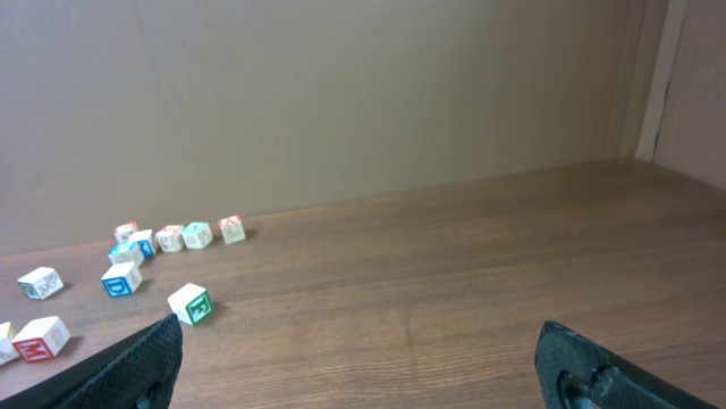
the red-faced cube located at (39, 341) approach depth from fingertips = 20.4 centimeters
required lateral move for the red-faced cube located at (39, 341) = left
